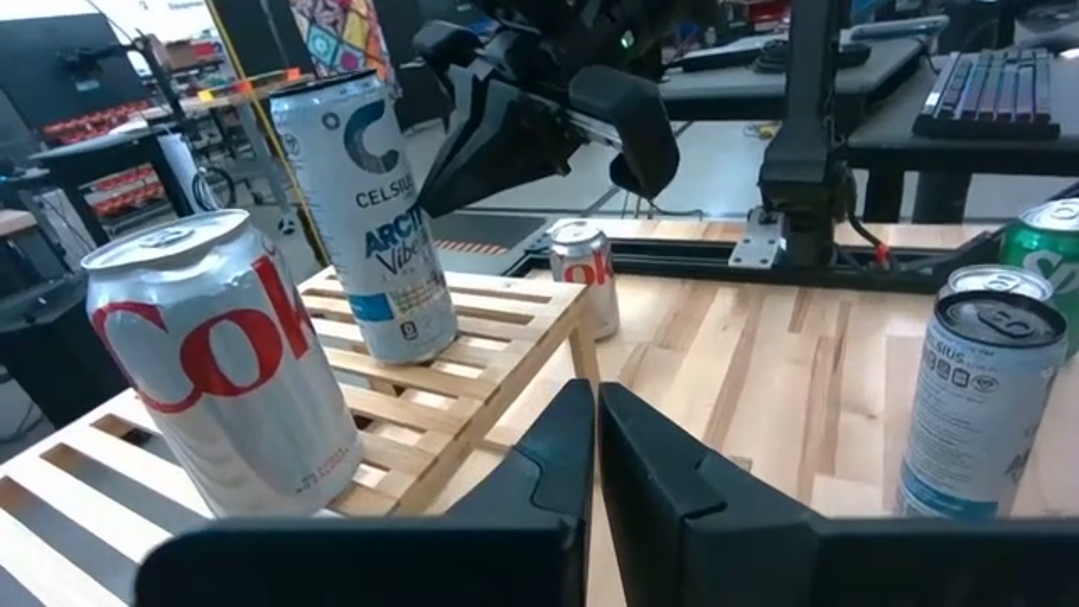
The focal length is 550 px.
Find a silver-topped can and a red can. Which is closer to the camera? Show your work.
Silver-topped can: pixel (334, 120), depth ≈ 23.7 cm
Red can: pixel (199, 321), depth ≈ 17.9 cm
Depths: 17.9 < 23.7
Answer: red can
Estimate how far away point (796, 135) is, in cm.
55.8
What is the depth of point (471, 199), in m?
0.298
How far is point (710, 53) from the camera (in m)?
1.124
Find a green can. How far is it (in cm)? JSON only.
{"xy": [1039, 250], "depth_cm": 41.3}
